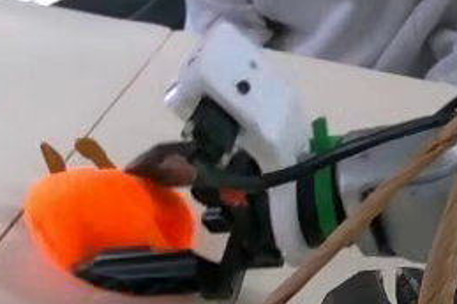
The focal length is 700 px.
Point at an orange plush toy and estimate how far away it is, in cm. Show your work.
Location: (97, 214)
Endpoints: (25, 214), (162, 187)
Size in pixels = √((162 - 25)² + (214 - 187)²) = 140 px
True size ≈ 7.1 cm
Distance from the camera = focal length · true size / size in pixels = 700 · 7.1 / 140 = 35.5 cm
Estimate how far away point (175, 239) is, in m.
0.38
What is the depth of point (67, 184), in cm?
35.4
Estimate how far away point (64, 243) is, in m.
0.34
